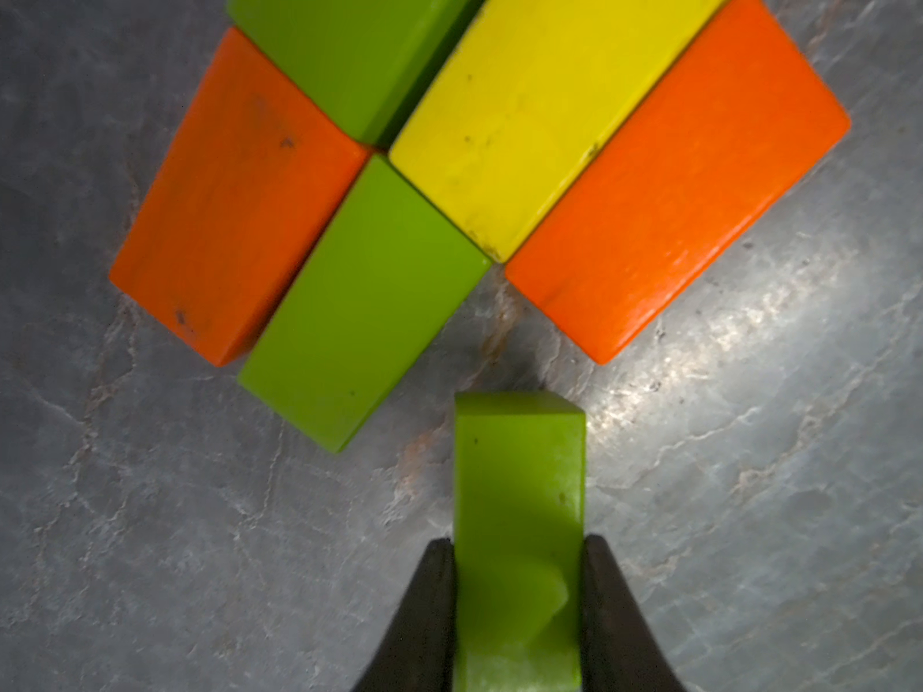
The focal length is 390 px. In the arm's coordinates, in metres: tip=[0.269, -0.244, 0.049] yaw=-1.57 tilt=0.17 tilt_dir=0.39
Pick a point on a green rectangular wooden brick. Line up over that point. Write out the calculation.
Green rectangular wooden brick: pixel (390, 272)
Spot straight below the gripper: (505, 561)
Gap right in the image: about -0.023 m
Gap up in the image: about 0.065 m
Image right, in the arm's axes = (cos(yaw), sin(yaw)) = (cos(-1.57), sin(-1.57)) = (0.001, -1.000)
Image up, in the arm's axes = (-sin(yaw), cos(yaw)) = (1.000, 0.001)
Move = gap right * image right + gap up * image up = -0.023 * (0.001, -1.000) + 0.065 * (1.000, 0.001) = (0.065, 0.023) m
Goal = tip + move = (0.269, -0.244) + (0.065, 0.023) = (0.334, -0.221) m
Length of the move = sqrt(0.065^2 + 0.023^2) = 0.069 m
Already lined up (within 0.02 m)? 0.069 >= 0.02, so no
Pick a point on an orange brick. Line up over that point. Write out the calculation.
Orange brick: pixel (259, 169)
Spot straight below the gripper: (505, 561)
Gap right in the image: about -0.047 m
Gap up in the image: about 0.084 m
Image right, in the arm's axes = (cos(yaw), sin(yaw)) = (cos(-1.57), sin(-1.57)) = (0.001, -1.000)
Image up, in the arm's axes = (-sin(yaw), cos(yaw)) = (1.000, 0.001)
Move = gap right * image right + gap up * image up = -0.047 * (0.001, -1.000) + 0.084 * (1.000, 0.001) = (0.084, 0.047) m
Goal = tip + move = (0.269, -0.244) + (0.084, 0.047) = (0.353, -0.197) m
Length of the move = sqrt(0.084^2 + 0.047^2) = 0.096 m
Already lined up (within 0.02 m)? 0.096 >= 0.02, so no
